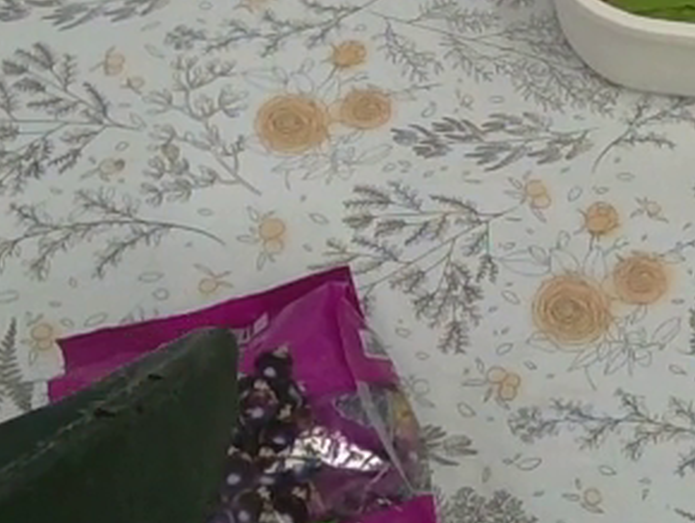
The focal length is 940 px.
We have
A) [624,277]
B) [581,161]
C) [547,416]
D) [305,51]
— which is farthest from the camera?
[305,51]

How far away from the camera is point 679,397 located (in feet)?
1.43

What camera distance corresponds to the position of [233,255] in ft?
1.60

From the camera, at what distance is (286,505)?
0.35m

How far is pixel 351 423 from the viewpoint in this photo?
0.36 m

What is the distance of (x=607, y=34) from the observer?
1.505ft

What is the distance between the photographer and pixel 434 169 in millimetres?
502

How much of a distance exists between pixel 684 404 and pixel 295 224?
0.21 meters

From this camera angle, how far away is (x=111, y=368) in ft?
1.33

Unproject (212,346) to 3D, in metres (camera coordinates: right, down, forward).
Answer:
(-0.019, 0.012, 0.142)

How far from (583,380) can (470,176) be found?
0.13 meters

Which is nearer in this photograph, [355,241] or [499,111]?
[355,241]

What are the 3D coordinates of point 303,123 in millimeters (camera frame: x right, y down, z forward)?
(-23, -75, 521)

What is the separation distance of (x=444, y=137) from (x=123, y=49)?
18.9 cm

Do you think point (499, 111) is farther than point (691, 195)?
Yes

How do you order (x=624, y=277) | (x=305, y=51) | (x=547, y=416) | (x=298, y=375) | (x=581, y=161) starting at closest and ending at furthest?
(x=298, y=375) → (x=547, y=416) → (x=624, y=277) → (x=581, y=161) → (x=305, y=51)

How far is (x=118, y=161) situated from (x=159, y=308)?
0.294ft

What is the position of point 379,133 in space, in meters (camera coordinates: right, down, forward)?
(0.018, -0.070, 0.515)

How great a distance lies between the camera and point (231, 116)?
0.53 m

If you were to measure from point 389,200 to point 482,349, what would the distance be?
0.10 meters

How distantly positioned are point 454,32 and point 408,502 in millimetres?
297

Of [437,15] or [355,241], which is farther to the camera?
[437,15]

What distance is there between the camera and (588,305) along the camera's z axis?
0.46 metres
